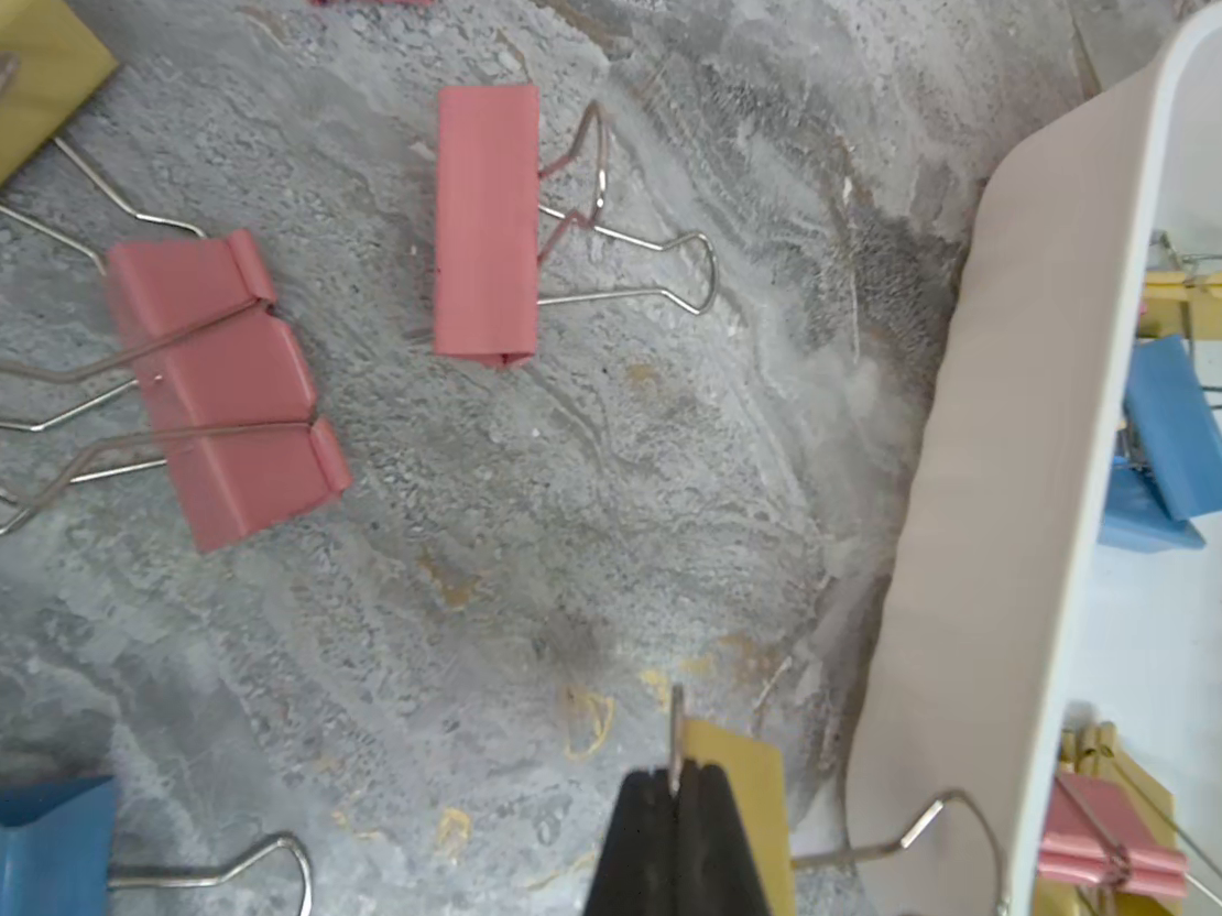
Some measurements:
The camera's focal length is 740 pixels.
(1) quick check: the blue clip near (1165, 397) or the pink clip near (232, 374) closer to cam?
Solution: pink clip
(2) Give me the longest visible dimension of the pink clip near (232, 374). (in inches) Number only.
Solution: 1.9
